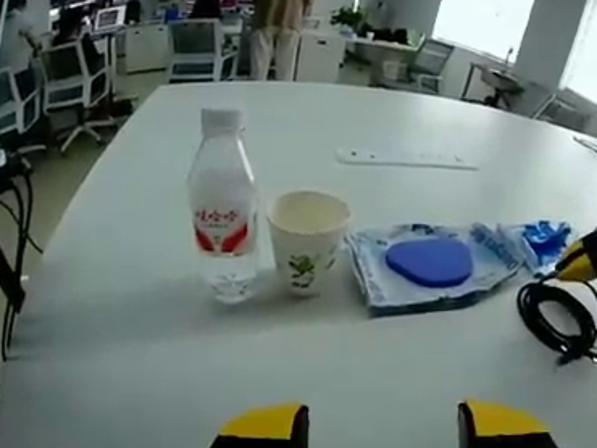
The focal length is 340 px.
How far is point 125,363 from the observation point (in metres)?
0.24

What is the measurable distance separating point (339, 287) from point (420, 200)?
0.23m

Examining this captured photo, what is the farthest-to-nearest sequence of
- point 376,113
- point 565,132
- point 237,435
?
1. point 565,132
2. point 376,113
3. point 237,435

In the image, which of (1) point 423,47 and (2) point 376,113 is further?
(1) point 423,47

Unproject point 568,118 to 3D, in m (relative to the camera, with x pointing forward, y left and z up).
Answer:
(1.876, -1.939, 0.873)

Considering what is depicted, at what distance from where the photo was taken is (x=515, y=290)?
331 mm

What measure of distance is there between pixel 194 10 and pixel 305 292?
2.73m

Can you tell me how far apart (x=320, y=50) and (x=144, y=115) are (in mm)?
2579

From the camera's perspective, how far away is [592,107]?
180.8cm

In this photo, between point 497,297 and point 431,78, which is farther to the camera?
point 431,78

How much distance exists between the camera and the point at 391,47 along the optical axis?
315.4 centimetres

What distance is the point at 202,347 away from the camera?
26.6cm

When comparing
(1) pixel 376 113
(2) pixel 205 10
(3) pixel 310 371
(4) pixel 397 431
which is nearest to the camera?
(4) pixel 397 431

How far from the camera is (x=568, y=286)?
33.8 centimetres

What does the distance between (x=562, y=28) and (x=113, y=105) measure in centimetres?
414.0

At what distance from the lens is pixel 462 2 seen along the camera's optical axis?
3.30 metres

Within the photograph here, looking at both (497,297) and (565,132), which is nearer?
(497,297)

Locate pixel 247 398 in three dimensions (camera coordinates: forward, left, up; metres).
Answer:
(0.230, 0.044, -0.127)

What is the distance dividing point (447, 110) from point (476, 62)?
2.91m

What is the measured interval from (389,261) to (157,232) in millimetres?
270

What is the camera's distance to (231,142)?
9.23 inches

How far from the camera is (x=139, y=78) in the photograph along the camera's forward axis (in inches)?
166.61

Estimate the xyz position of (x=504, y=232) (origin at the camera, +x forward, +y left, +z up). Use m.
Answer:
(0.382, -0.262, -0.007)
